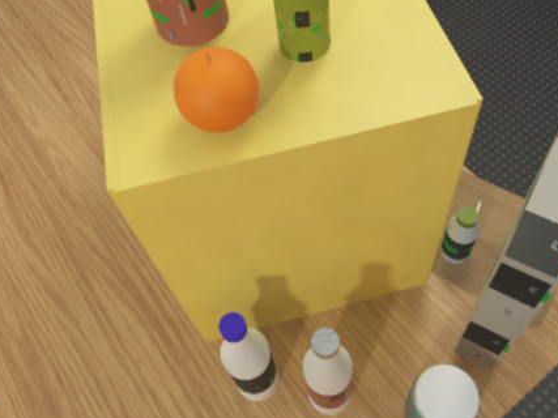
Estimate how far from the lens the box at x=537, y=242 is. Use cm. 56.3 cm.
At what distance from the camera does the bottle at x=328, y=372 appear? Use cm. 66.2 cm.
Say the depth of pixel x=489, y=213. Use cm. 93.7 cm.
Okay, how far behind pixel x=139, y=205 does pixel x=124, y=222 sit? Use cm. 45.9 cm.
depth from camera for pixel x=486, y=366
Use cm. 80.5 cm.
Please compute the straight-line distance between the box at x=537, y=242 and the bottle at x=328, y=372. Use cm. 27.3 cm.
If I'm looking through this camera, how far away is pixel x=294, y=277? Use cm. 75.4 cm.
